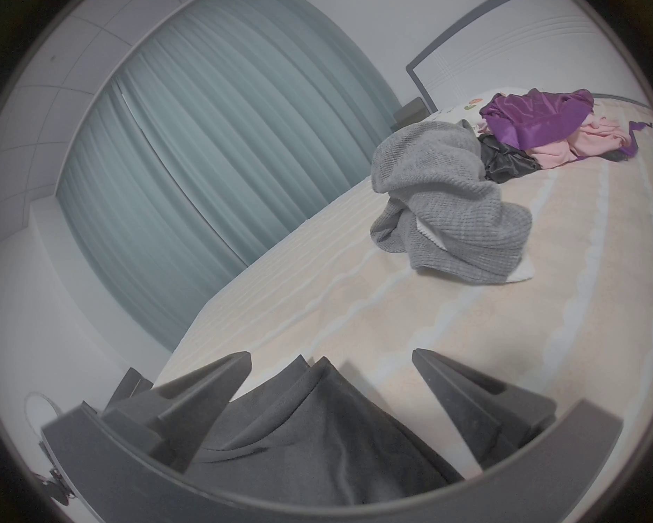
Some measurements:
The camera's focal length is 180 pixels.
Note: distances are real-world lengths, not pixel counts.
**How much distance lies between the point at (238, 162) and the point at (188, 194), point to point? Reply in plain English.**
Estimated: 45.7 cm.

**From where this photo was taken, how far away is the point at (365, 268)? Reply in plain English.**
Estimated at 24.4 cm.

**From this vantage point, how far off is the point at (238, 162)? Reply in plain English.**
Estimated at 108.2 cm.

